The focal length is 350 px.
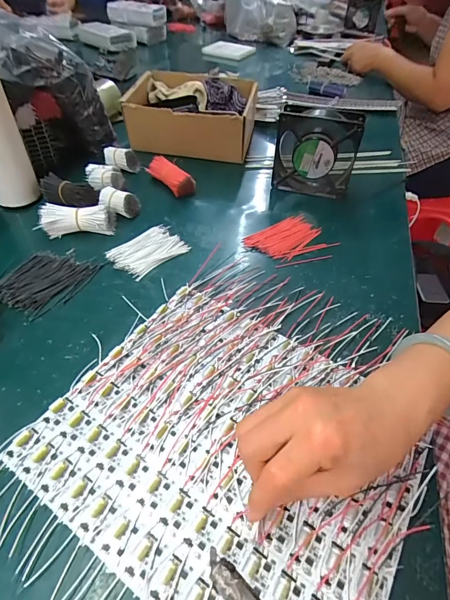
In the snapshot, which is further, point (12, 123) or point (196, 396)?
point (12, 123)

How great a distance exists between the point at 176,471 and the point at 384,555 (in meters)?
0.16

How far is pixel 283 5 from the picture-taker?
115.8cm

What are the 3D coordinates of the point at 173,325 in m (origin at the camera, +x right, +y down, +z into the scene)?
(-0.055, 0.027, 0.368)

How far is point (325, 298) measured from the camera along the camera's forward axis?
1.341ft

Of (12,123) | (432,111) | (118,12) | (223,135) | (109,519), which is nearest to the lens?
(109,519)

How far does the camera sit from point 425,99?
2.949ft

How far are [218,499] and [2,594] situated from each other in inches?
5.85

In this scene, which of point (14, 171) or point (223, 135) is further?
point (223, 135)

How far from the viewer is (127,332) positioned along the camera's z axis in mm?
371

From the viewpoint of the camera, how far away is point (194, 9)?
128.4cm

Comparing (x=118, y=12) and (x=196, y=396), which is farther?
(x=118, y=12)

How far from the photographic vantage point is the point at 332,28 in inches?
51.23

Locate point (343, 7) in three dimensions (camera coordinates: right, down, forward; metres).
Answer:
(0.511, -1.261, 1.502)

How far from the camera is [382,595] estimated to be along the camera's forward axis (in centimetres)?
23.1

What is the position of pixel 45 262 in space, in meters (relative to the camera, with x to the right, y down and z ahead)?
(-0.221, -0.046, 0.429)

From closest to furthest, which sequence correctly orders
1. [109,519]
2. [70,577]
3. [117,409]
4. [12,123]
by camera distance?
[70,577]
[109,519]
[117,409]
[12,123]

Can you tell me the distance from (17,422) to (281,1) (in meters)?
1.46

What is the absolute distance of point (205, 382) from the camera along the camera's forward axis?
32.9 centimetres

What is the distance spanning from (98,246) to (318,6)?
1.60 metres

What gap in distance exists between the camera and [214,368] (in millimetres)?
339

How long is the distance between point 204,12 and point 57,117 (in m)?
1.09

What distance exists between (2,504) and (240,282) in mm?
301
